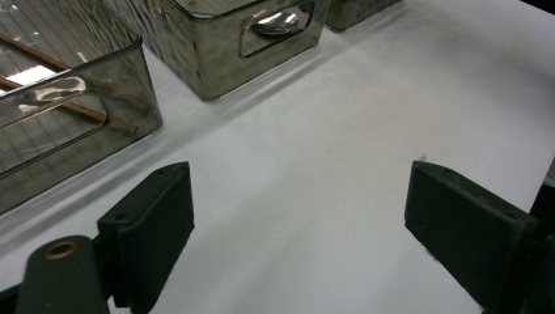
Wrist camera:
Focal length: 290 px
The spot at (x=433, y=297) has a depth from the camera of 18.0 centimetres.
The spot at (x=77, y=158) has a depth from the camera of 18.2 centimetres.
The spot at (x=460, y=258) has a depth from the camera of 7.5 centimetres.
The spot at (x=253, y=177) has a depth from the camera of 21.0 centimetres.
